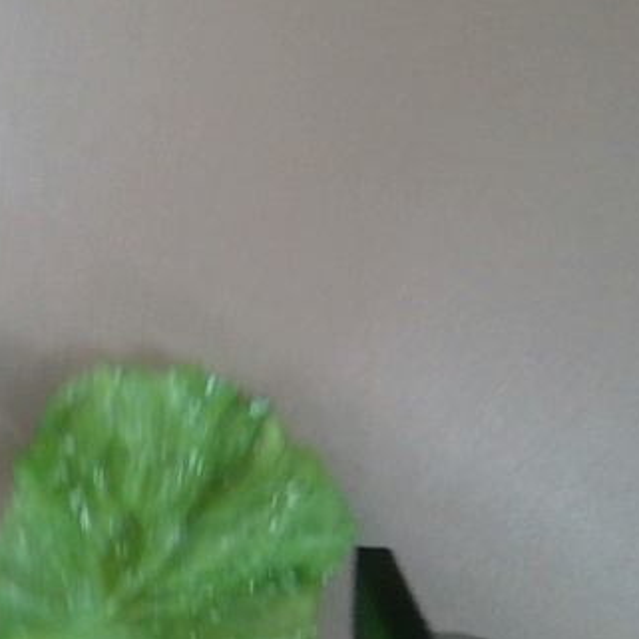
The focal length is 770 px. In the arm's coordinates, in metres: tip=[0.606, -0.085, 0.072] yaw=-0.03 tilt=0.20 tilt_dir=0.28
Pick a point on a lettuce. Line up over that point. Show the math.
Lettuce: pixel (172, 538)
Where the gripper would land: (133, 511)
Gap right in the picture ~ 0.011 m
Gap up in the picture ~ -0.010 m
Picture right, in the arm's axes = (cos(yaw), sin(yaw)) = (cos(-0.03), sin(-0.03)) = (1.000, -0.030)
Picture up, in the arm's axes = (-sin(yaw), cos(yaw)) = (0.030, 1.000)
Move = gap right * picture right + gap up * picture up = 0.011 * (1.000, -0.030) + (-0.010) * (0.030, 1.000) = (0.011, -0.010) m
Target = tip + move = (0.606, -0.085) + (0.011, -0.010) = (0.617, -0.095) m
Length of the move = sqrt(0.011**2 + (-0.010)**2) = 0.015 m
Lined up already (within 0.02 m)? 0.015 < 0.02, so yes
